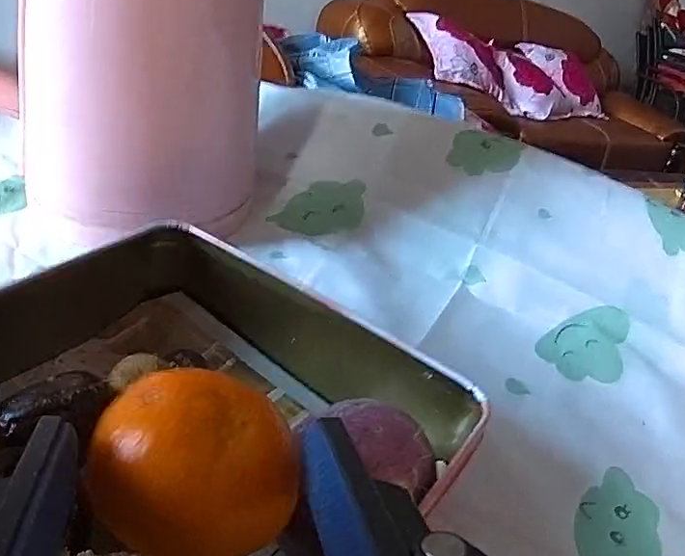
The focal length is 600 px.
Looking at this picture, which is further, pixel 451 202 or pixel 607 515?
pixel 451 202

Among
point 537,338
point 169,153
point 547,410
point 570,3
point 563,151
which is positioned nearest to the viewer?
point 547,410

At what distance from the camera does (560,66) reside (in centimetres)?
272.3

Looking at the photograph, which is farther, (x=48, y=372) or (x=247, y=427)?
(x=48, y=372)

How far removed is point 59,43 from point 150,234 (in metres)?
0.114

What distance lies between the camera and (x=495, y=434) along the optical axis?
0.776 ft

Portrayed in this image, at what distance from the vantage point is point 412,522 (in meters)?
0.089

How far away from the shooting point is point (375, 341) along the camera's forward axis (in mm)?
200

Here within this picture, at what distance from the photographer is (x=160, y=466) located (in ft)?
0.342

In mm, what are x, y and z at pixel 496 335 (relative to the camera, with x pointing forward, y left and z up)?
(297, -80, -29)

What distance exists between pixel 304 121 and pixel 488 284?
165 millimetres

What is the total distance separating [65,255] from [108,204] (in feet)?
0.114

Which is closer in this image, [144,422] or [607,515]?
[144,422]

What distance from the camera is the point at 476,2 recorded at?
2681mm

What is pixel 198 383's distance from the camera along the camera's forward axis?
120mm

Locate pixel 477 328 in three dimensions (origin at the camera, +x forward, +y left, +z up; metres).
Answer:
(0.297, -0.070, -0.025)

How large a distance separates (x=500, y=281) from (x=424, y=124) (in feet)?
0.392

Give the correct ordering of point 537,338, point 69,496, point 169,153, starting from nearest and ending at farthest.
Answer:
point 69,496 < point 169,153 < point 537,338

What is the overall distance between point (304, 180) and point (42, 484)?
30.5 cm

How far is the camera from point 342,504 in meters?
0.095

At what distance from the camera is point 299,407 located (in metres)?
0.223

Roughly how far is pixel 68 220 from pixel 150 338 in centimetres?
10.1

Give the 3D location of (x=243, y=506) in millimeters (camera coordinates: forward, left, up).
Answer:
(110, 18, -45)
